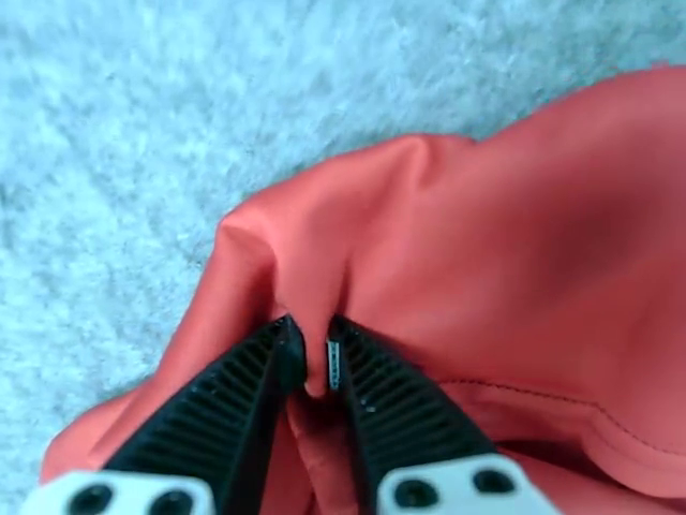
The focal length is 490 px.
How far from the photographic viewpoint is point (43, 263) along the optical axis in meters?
0.13

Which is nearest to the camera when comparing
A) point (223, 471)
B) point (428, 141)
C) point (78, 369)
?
point (223, 471)

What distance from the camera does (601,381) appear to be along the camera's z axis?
130mm

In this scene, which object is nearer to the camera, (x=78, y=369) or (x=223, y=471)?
(x=223, y=471)

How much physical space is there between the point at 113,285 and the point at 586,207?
0.12 m

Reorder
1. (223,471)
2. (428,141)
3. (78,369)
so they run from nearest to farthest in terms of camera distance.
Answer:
1. (223,471)
2. (428,141)
3. (78,369)

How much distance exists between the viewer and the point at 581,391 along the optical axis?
133 mm

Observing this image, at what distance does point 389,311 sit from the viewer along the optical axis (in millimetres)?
126

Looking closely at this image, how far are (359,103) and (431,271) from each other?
0.146 feet

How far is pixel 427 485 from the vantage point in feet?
0.24

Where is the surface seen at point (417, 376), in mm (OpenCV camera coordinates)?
(19, 26, 104)

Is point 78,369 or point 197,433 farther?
point 78,369

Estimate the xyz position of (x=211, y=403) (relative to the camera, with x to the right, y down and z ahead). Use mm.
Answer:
(-23, 30, 96)

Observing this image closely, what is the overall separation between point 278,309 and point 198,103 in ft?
0.18

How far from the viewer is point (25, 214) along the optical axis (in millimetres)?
128

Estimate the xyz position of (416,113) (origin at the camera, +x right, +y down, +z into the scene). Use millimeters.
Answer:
(21, -33, 118)

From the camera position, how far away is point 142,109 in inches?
4.64

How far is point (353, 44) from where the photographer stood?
0.11 m

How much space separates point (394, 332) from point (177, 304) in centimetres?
6.2

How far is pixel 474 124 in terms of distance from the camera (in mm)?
118

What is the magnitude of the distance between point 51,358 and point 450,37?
0.469 feet

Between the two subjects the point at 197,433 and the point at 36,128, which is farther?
the point at 36,128

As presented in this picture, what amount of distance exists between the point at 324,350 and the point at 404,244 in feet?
0.11
